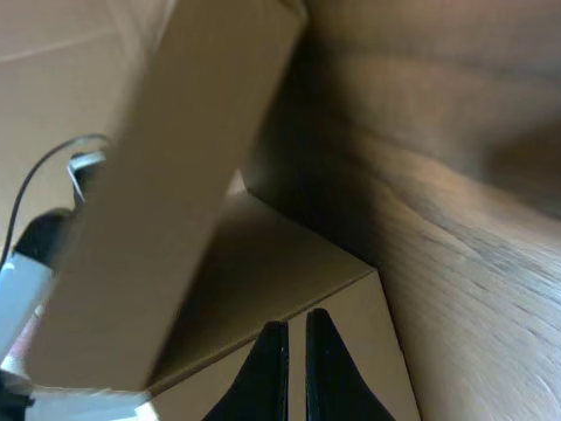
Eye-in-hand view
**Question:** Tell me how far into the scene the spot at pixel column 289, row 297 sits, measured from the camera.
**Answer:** 14.7 cm

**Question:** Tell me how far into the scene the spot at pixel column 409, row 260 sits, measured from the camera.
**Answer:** 12.4 cm

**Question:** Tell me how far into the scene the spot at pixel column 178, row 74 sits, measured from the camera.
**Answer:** 9.9 cm

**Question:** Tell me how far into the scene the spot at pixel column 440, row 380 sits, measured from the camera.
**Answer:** 14.2 cm

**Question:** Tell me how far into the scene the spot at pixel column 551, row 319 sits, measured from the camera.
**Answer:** 8.0 cm

